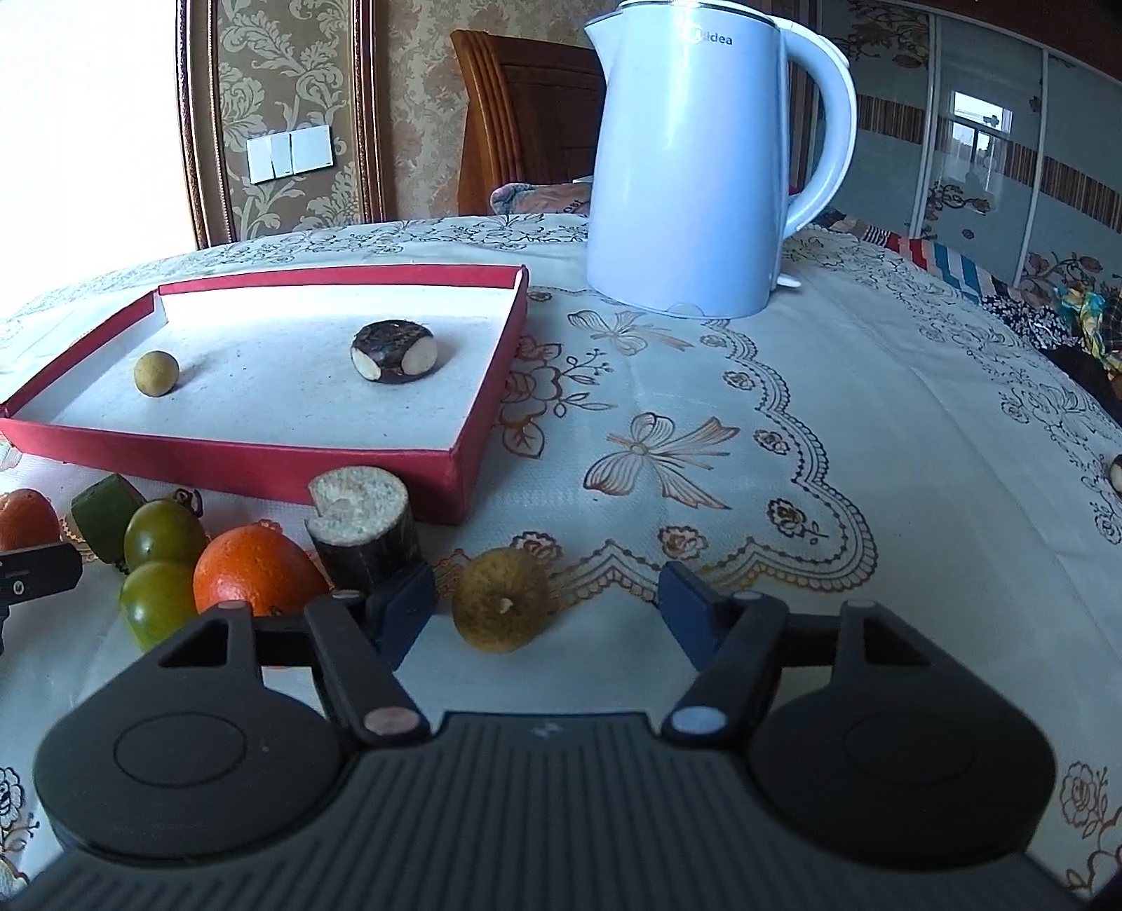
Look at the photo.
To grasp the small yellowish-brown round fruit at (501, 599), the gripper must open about 2.9 centimeters.
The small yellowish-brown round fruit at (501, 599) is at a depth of 13.7 centimeters.
